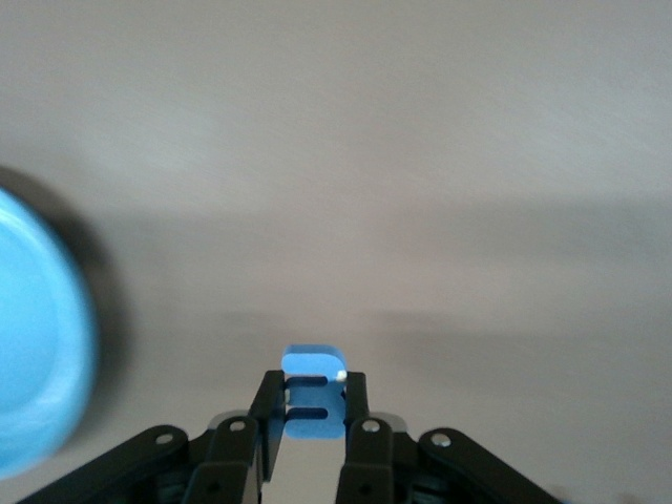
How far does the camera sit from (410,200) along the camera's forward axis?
8.51 inches

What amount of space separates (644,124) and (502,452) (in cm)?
19.1

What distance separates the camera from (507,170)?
209 mm

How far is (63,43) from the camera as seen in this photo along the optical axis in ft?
0.725

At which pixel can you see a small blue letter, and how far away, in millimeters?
(314, 405), 152 millimeters

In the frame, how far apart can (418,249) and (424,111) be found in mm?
71

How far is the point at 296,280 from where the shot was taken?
0.230m

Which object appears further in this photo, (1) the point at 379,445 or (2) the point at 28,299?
(2) the point at 28,299

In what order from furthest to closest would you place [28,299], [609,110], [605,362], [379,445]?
1. [28,299]
2. [605,362]
3. [609,110]
4. [379,445]

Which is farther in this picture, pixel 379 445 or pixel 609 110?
pixel 609 110

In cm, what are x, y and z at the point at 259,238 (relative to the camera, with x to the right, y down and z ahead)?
(-4.4, -1.0, 22.8)

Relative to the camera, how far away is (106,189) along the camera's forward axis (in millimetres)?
233

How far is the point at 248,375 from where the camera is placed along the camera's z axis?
0.243m

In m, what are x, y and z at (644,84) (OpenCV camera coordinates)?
(0.147, -0.083, 0.195)

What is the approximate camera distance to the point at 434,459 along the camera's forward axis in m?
0.103

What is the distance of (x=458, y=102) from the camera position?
20.5 cm

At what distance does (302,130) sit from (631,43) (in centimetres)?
16.4

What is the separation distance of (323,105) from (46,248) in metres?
0.167
